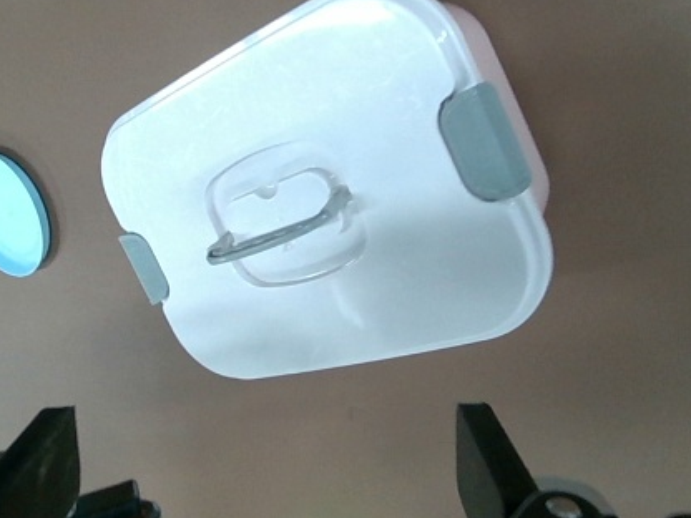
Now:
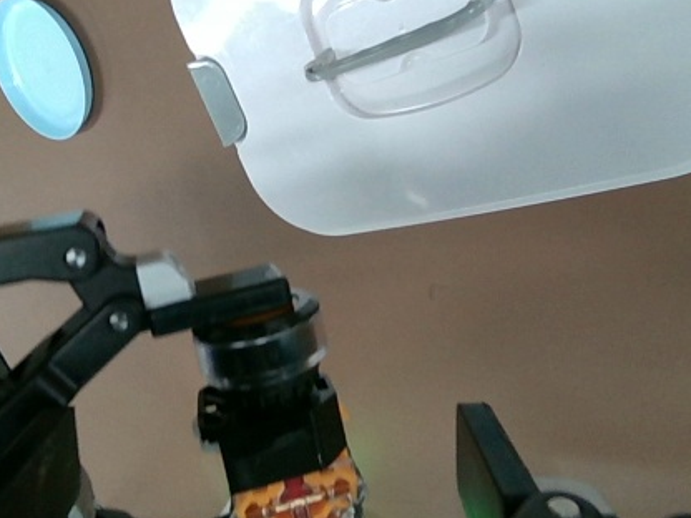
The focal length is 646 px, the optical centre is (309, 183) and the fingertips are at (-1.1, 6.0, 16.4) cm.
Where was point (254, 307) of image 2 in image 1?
out of view
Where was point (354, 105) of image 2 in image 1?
[252, 274]
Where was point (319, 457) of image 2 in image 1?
out of view
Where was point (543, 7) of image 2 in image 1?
[378, 211]
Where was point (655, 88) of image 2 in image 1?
[461, 275]
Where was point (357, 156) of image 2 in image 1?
[257, 316]
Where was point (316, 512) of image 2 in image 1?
out of view
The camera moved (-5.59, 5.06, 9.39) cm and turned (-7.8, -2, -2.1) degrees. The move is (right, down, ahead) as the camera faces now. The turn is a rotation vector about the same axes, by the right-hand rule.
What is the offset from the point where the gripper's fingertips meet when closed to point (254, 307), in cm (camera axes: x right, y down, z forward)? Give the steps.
In image 1: out of view, so can't triangulate
Estimated depth ≈ 15.4 cm
Right of the camera = (x - centre x) × depth / focal length = (254 - 309) × 15.4 / 646 = -1.3 cm
Down from the camera = (y - centre y) × depth / focal length = (307 - 183) × 15.4 / 646 = 3.0 cm
Offset = (right, down, depth) - fingertips = (-1.3, 3.0, 15.4) - (-1.1, 6.0, 16.4) = (-0.2, -3.0, -1.0) cm
Between the fingers? no
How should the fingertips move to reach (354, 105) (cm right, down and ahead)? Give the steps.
In image 1: (252, 274)
Lens distortion: small
With the camera's turn undone = (252, 274) rotated by (7.8, 2, 2.1) degrees = (273, 184)
Disparity in x = 273 - 354 = -81 px
Pixels from centre = 273 - 309 = -36 px
Depth = (focal length × move right - pixels from centre × move ahead) / disparity = (646 × (-5.59) - (-36) × 9.39) / (-81) = (-3611.14 - (-338.04)) / (-81) = -3273.1 / (-81) = 40.4 cm
Right of the camera = (x - centre x) × depth / focal length = (354 - 309) × 40.4 / 646 = 2.8 cm
Down from the camera = (y - centre y) × depth / focal length = (105 - 183) × 40.4 / 646 = -4.9 cm
Offset = (right, down, depth) - fingertips = (2.8, -4.9, 40.4) - (-1.1, 6.0, 16.4) = (3.9, -10.9, 24.0) cm
Between the fingers? no
